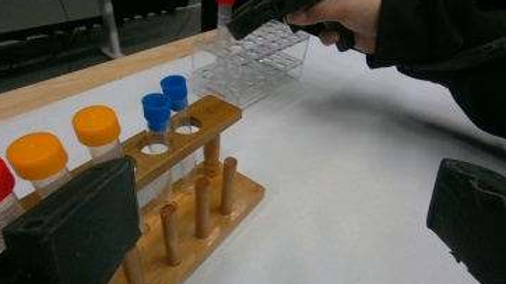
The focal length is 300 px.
real length of the blue cap seen at (154, 101) (millimetres):
21
